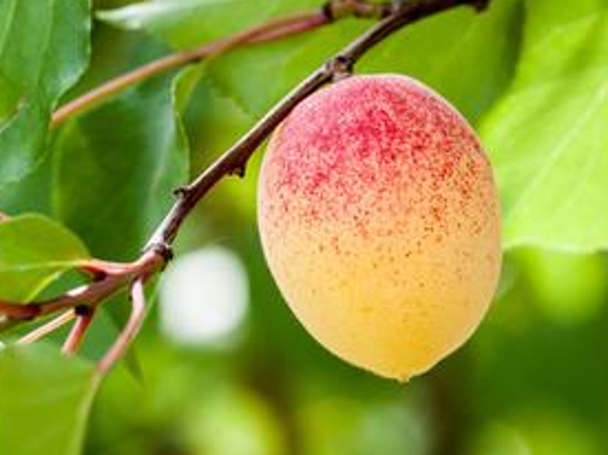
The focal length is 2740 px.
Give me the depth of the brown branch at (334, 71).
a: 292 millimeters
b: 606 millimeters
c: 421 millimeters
c: 421 millimeters

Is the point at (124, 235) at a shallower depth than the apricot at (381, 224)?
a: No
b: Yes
a: No

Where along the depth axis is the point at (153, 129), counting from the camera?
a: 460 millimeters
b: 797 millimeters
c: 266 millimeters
a: 460 millimeters

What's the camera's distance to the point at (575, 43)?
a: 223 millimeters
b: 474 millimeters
b: 474 millimeters

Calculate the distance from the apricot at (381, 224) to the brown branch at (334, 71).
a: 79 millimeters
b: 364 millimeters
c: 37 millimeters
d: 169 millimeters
c: 37 millimeters

